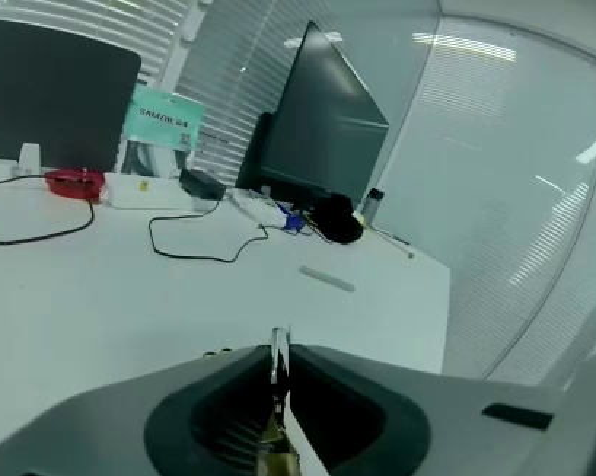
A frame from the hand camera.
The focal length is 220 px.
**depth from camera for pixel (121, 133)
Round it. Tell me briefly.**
The camera is separated from pixel (121, 133) by 12 inches.

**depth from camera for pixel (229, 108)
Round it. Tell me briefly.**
The camera is separated from pixel (229, 108) by 20 inches.

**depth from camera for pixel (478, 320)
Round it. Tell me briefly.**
The camera is separated from pixel (478, 320) by 40 inches.

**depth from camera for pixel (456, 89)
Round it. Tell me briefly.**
The camera is separated from pixel (456, 89) by 41 inches.

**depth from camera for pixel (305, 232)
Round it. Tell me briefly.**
The camera is separated from pixel (305, 232) by 22 inches.

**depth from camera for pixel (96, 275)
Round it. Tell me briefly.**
The camera is separated from pixel (96, 275) by 6 inches.

